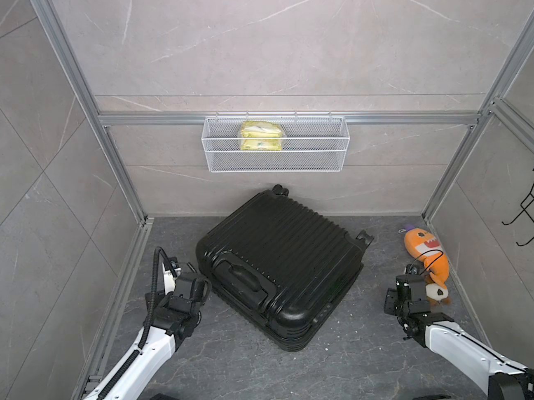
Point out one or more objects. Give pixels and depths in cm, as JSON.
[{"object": "black hard-shell suitcase", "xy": [277, 262], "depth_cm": 80.8}, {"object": "yellow packet in basket", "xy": [256, 135], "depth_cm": 89.5}, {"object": "white wire mesh basket", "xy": [247, 144], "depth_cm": 88.1}]
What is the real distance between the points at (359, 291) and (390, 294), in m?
0.191
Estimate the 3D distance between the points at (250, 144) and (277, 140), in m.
0.084
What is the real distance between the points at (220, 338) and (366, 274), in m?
0.539
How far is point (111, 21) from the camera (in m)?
0.754
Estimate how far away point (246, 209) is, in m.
0.949
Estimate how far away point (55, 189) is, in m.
0.786
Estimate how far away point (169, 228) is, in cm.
120.0
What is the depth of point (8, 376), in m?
0.653
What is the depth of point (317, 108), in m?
0.929
